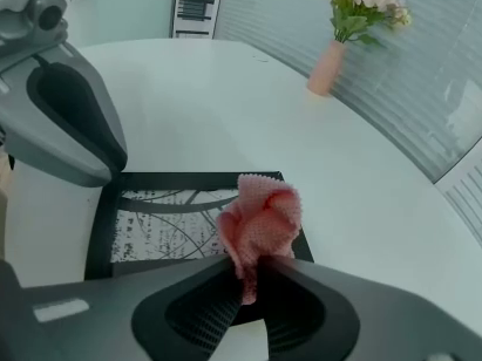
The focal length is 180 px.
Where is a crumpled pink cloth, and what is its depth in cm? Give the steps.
Pixel: (262, 217)
Opposite edges: (217, 229), (292, 250)
Apparent size = sqrt((292 - 217)**2 + (250 - 229)**2) = 78 px
Real size ~ 4.9 cm
Distance = focal length * real size / apparent size = 180 * 4.9 / 78 = 11.3 cm
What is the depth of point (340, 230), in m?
0.158
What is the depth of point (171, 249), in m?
0.106
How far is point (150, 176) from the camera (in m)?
0.134
